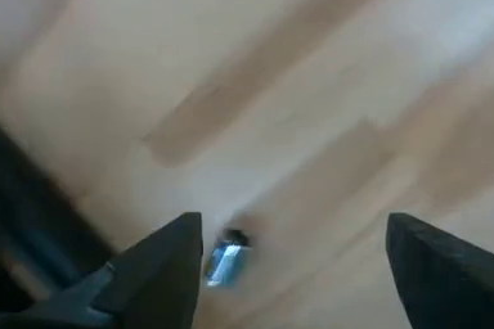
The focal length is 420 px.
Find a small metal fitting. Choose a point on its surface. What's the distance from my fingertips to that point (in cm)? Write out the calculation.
Where the fingertips would meet: at (297, 229), depth: about 11.0 cm
Small metal fitting: at (227, 261), depth: about 16.1 cm
Forward = object depth - fingertip depth = 16.1 - 11.0 = 5.1 cm
Right of the fingertips: about -2.2 cm
Down from the fingertips: about 2.1 cm
Straight-line distance = sqrt(forward^2 + right^2 + down^2) = sqrt(5.1^2 + (-2.2)^2 + 2.1^2) = 5.9 cm
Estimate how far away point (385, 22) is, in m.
0.126
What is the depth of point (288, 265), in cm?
15.8
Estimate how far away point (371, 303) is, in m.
0.154
